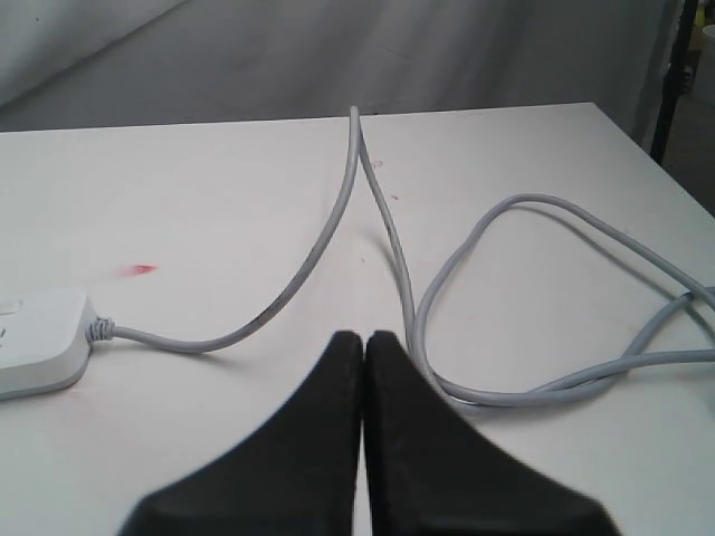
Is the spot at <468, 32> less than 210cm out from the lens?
yep
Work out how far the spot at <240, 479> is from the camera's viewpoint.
6.1cm
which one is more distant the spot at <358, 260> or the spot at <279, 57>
the spot at <279, 57>
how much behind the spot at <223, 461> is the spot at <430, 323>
31.5cm
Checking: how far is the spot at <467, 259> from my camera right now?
43.8cm
